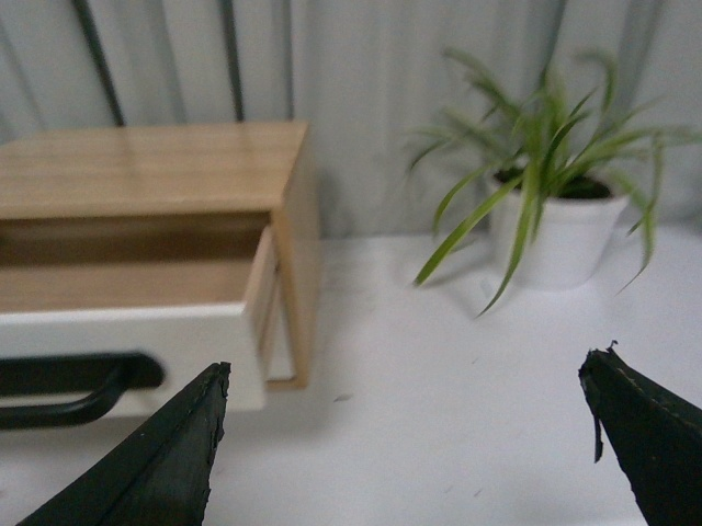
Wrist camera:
What's the z-distance of the black handle located at (76, 374) from the camera (mm)?
The black handle located at (76, 374) sits about 245 mm away.
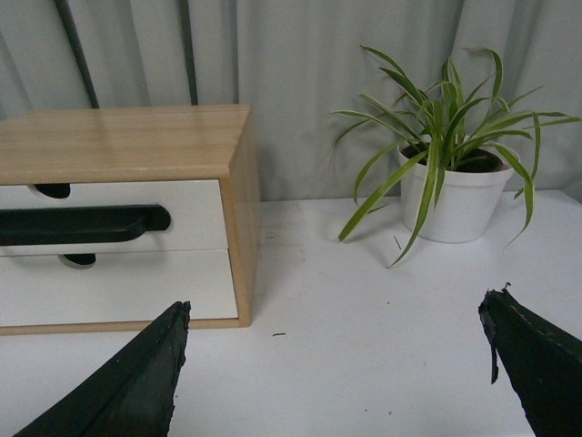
What's the z-distance of the pot located at (455, 201) from the camera (mm)?
The pot located at (455, 201) sits about 523 mm away.
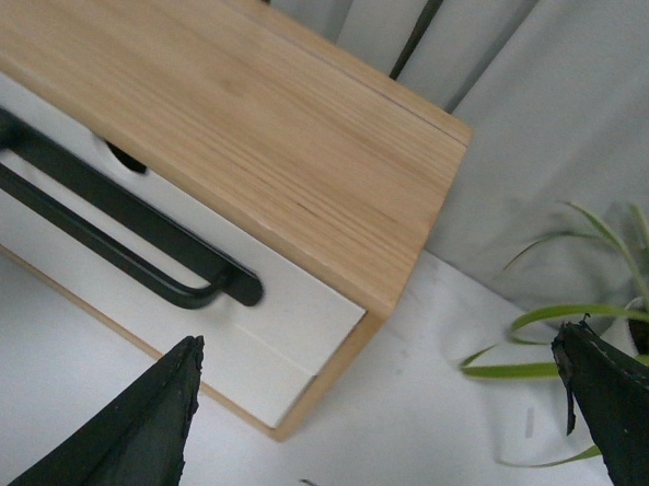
What's the z-distance of the drawer located at (305, 303) from the camera (mm)?
The drawer located at (305, 303) sits about 244 mm away.
